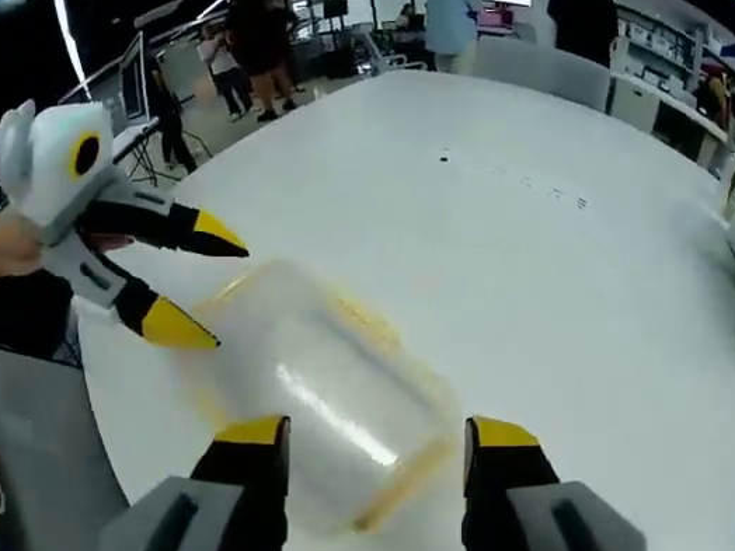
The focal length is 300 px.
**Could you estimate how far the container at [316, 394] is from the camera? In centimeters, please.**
21.7 cm

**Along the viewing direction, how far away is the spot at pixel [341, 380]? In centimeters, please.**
22.1 cm

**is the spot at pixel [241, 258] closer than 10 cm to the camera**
No

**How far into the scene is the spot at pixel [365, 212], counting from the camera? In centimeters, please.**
34.9 cm

